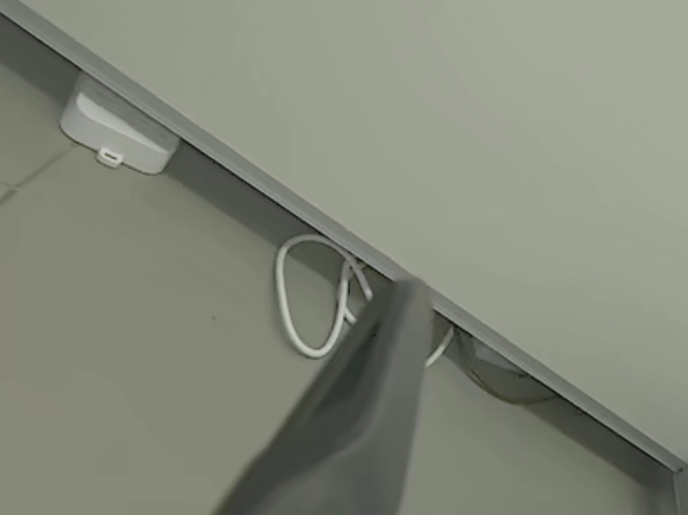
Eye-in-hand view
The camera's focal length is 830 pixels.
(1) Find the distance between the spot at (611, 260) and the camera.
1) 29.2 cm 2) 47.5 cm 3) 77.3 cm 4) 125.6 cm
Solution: 3)
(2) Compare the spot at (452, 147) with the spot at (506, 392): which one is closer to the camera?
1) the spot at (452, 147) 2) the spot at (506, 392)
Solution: 1)
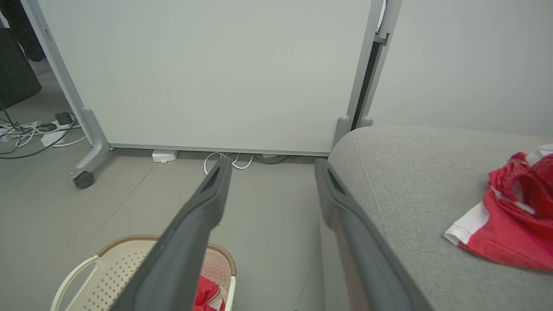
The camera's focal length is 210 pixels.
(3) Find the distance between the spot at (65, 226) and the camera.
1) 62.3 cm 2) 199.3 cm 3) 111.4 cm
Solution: 1)
